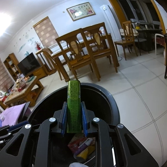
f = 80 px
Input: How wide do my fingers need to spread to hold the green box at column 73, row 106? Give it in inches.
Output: Around 0.8 in
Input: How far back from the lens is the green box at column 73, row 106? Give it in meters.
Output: Around 0.114 m
